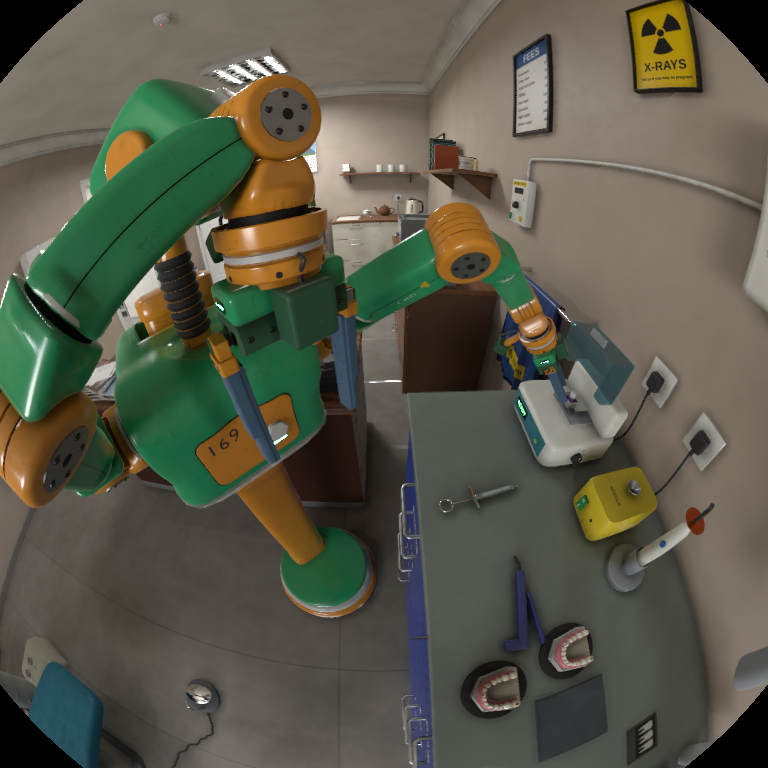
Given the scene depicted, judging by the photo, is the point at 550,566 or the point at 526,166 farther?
the point at 526,166

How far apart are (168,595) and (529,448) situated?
1.704 meters

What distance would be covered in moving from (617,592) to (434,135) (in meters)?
3.740

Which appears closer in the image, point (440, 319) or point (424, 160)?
point (440, 319)

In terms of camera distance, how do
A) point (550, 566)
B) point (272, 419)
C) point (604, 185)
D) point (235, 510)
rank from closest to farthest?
point (272, 419)
point (550, 566)
point (604, 185)
point (235, 510)

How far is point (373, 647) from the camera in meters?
0.862

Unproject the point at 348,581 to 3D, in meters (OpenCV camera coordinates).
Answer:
(-0.135, 0.753, 0.940)

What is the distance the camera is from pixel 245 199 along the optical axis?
0.114 meters

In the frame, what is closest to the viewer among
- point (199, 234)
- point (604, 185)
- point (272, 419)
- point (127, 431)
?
point (127, 431)

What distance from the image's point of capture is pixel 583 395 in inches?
22.75

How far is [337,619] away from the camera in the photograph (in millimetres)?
958

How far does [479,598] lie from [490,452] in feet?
1.017

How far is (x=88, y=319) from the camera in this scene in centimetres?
7.1

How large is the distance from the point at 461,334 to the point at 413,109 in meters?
3.100

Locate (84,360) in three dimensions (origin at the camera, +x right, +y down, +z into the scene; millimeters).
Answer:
(-130, -10, 80)

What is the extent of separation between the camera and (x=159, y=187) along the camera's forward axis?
74mm

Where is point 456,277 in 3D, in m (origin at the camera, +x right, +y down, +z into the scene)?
(0.078, -0.114, 0.295)

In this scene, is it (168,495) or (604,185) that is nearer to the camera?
(604,185)

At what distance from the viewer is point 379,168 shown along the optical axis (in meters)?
2.806

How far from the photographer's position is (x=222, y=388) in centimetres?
27.4

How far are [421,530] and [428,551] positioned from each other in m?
0.042

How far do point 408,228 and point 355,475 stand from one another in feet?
5.967

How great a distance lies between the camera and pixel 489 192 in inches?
51.92
